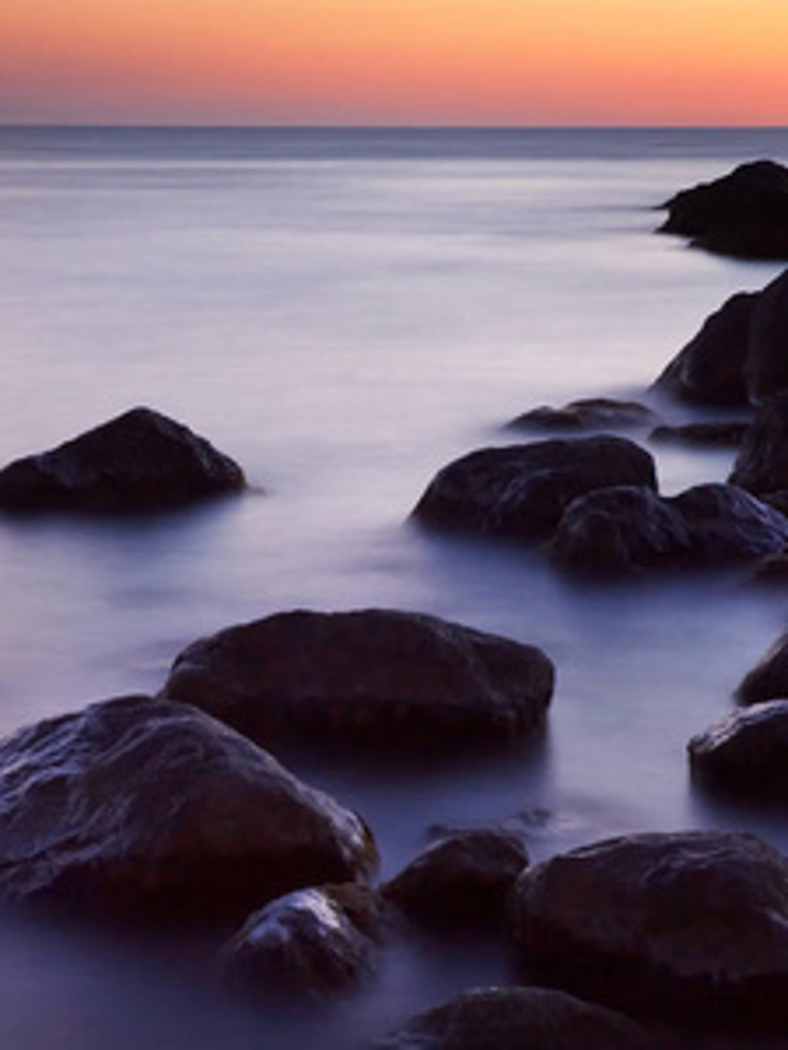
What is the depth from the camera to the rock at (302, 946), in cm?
477.0
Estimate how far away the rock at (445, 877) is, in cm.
508.2
